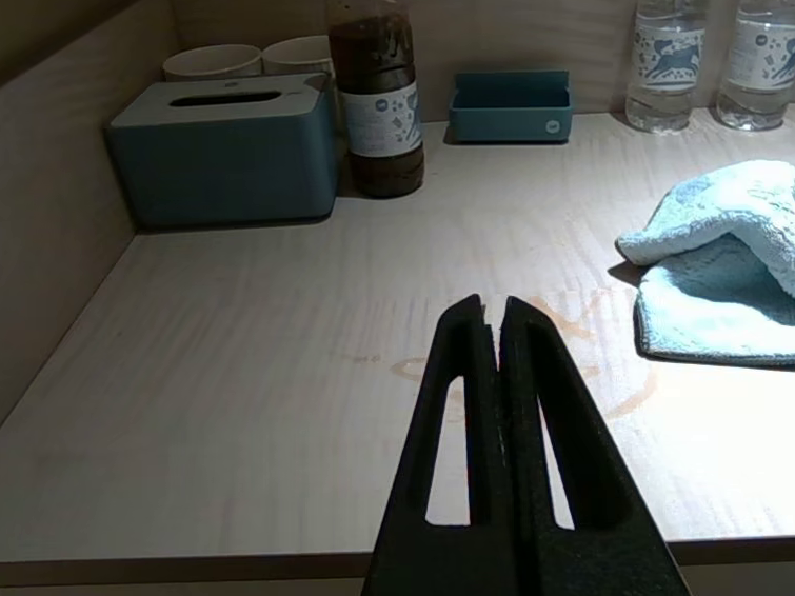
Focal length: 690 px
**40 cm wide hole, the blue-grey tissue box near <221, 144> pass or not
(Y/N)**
Y

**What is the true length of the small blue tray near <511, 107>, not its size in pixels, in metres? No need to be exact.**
0.12

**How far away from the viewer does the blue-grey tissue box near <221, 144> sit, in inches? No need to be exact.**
20

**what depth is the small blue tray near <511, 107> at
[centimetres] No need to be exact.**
67

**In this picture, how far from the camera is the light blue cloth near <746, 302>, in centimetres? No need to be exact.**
42

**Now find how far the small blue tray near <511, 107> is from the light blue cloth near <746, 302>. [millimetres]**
347

